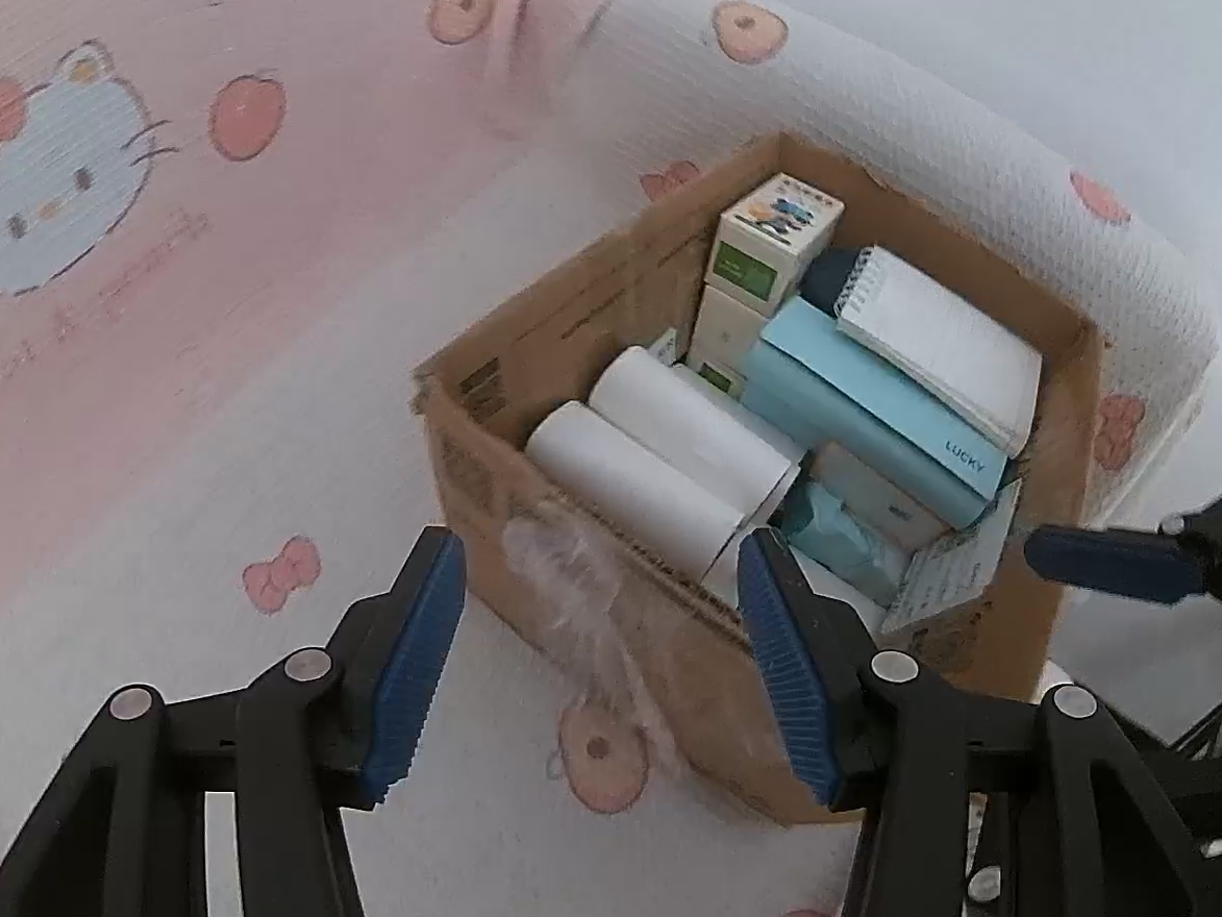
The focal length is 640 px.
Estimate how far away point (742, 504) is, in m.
0.29
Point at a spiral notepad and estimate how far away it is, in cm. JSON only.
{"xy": [963, 355], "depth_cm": 33.6}
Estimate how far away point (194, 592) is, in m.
0.34
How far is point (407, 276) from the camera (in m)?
0.53
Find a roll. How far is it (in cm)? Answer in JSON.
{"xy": [598, 464], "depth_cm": 29.7}
